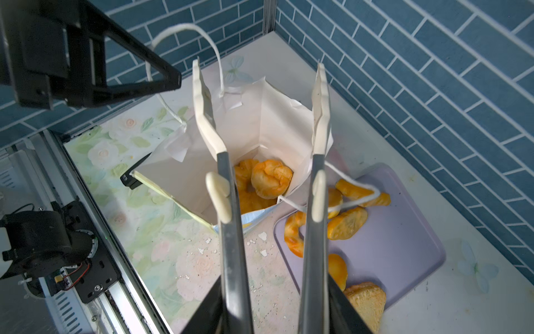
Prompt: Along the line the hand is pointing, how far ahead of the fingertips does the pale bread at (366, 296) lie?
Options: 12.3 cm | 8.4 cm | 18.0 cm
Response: 18.0 cm

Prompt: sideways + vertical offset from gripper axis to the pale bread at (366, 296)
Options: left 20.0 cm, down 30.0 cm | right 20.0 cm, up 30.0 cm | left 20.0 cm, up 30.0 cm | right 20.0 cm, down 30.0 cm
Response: right 20.0 cm, down 30.0 cm

